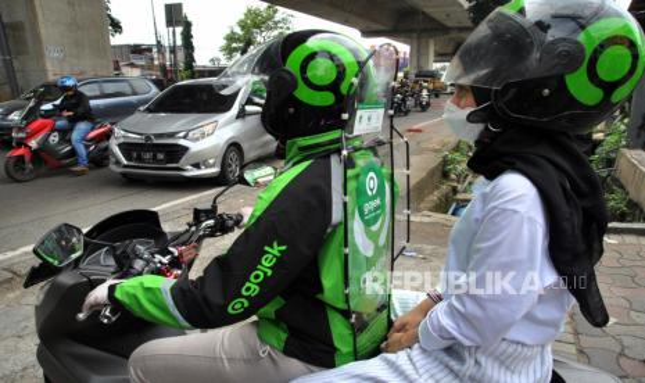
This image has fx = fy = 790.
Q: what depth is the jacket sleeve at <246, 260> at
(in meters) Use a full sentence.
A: The camera sees the jacket sleeve at <246, 260> at a depth of 1.69 meters.
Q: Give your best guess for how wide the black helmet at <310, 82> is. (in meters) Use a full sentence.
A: Measured across, the black helmet at <310, 82> comes to 0.24 meters.
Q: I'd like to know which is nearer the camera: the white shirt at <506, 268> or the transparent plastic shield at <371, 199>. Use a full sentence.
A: For the white shirt at <506, 268> versus the transparent plastic shield at <371, 199>, closer to the camera is the white shirt.
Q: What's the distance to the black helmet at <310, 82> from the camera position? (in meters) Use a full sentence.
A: From where the picture was taken, the black helmet at <310, 82> is about 1.85 meters away.
